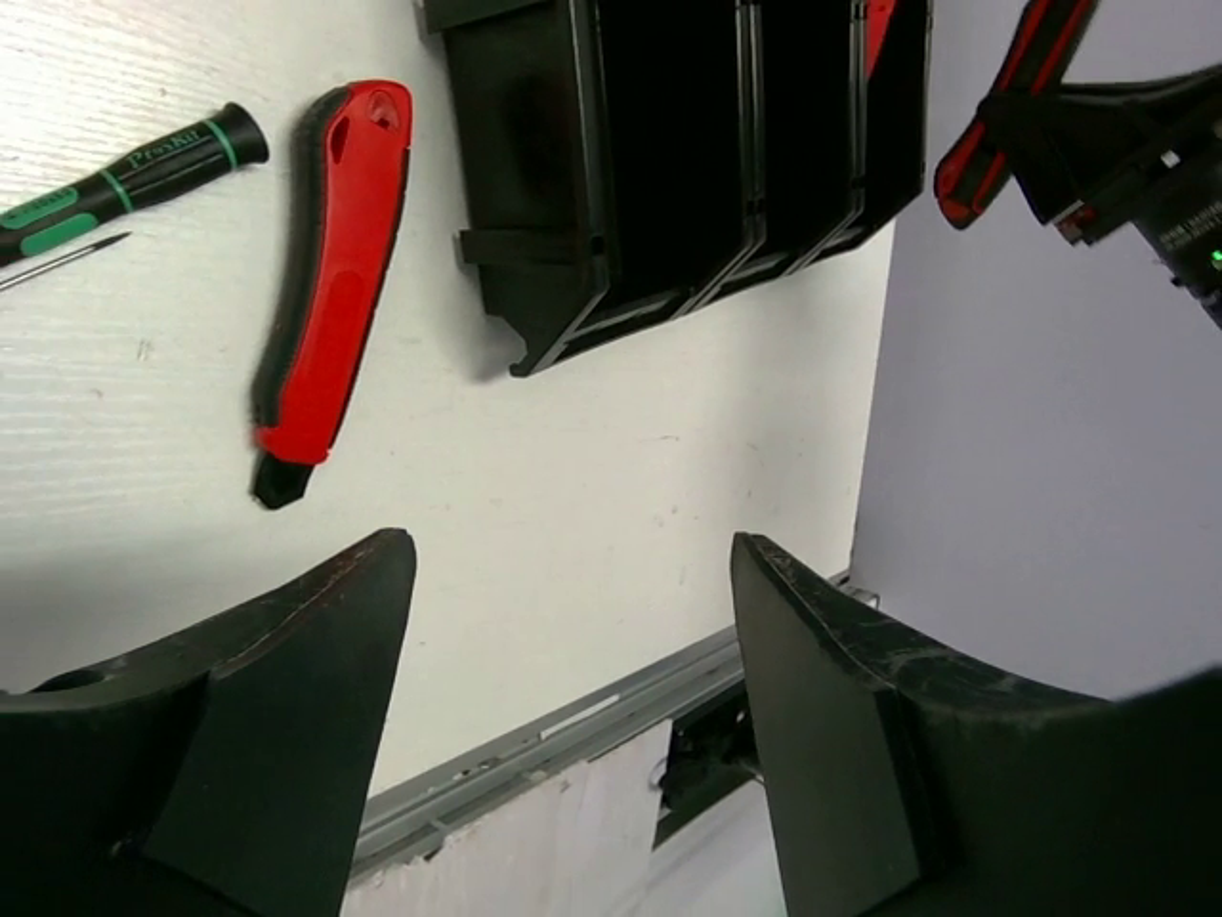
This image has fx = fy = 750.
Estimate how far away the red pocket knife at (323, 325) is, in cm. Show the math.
Actual size ≈ 15.1 cm
Edges: (296, 498), (363, 83)
Size in pixels = √((363 − 296)² + (498 − 83)²) = 420 px
Depth = focal length × actual size / size in pixels = 750 × 15.1 / 420 = 27.0 cm
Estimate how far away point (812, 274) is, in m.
0.586
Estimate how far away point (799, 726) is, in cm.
9.9
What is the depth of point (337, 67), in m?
0.271
